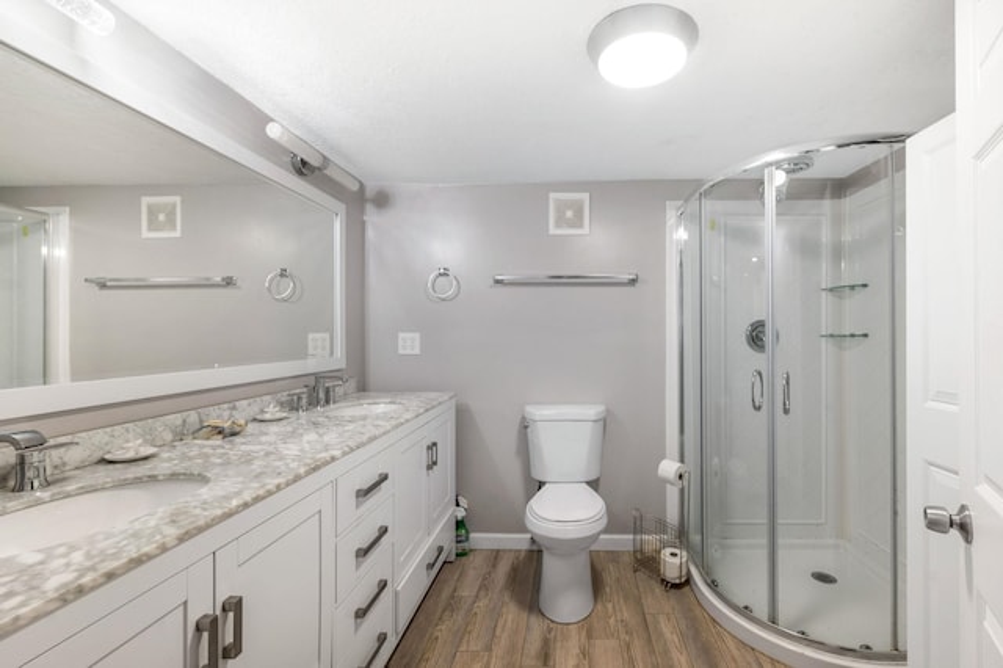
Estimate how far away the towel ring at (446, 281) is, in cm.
255.1
